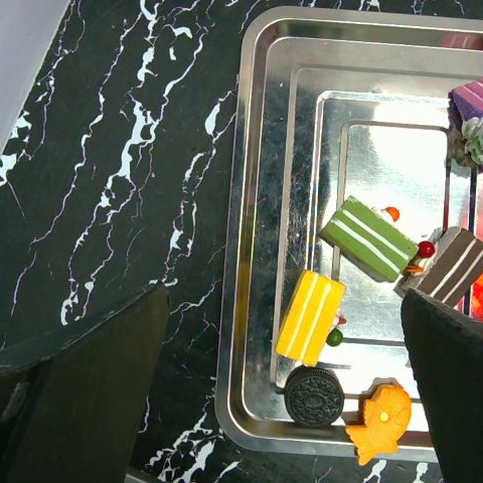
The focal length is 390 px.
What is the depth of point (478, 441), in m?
0.088
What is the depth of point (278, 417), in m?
0.307
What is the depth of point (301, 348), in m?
0.278
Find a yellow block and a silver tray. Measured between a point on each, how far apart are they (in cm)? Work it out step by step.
Yellow block: pixel (316, 301), depth ≈ 27.9 cm
Silver tray: pixel (342, 111), depth ≈ 31.3 cm
Difference in the image plane ≈ 14.8 cm
Depth difference = 31.3 − 27.9 = 3.4 cm
Distance = √(difference in the image plane² + depth difference²) = √(14.8² + 3.4²) = 15.2 cm
